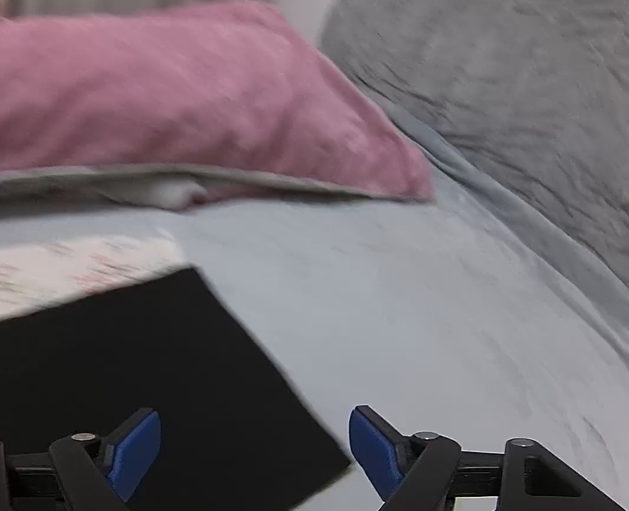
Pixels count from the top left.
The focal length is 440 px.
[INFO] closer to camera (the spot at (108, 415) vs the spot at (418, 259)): the spot at (108, 415)
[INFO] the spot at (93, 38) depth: 0.438 metres
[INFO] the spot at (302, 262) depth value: 0.433 metres
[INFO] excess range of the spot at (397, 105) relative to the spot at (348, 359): 0.603 metres
